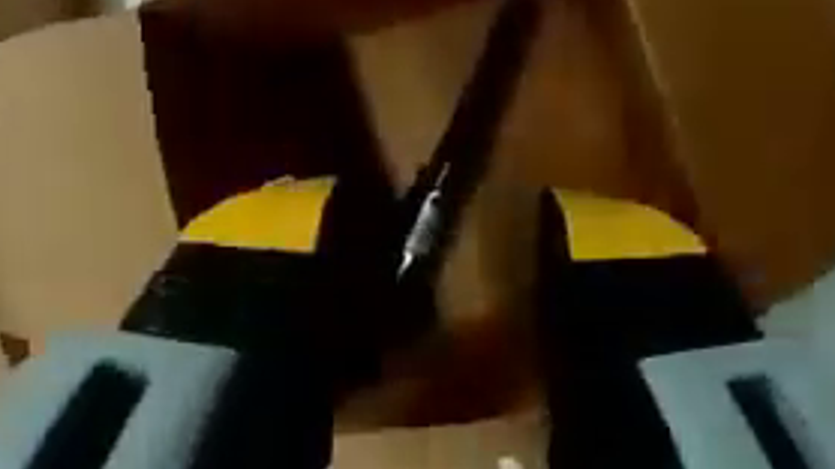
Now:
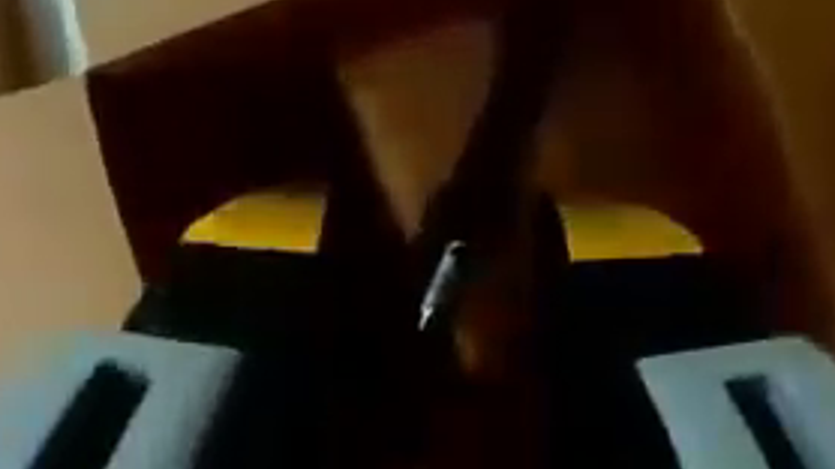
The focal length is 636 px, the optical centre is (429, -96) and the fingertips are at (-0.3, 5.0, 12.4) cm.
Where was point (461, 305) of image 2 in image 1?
[437, 255]
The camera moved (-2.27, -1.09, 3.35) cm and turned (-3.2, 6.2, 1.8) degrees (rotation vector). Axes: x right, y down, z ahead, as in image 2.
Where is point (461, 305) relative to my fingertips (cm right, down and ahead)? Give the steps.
Same point in image 1: (437, 255)
Lens distortion: too large to triangulate
Depth: about 14.1 cm
Right of the camera: about 0.8 cm
Down from the camera: about 10.4 cm
Offset = (right, down, depth) - fingertips = (0.8, 10.4, 14.1) - (-0.3, 5.0, 12.4) = (1.1, 5.4, 1.7) cm
Would closing now pinch that exact spot? no
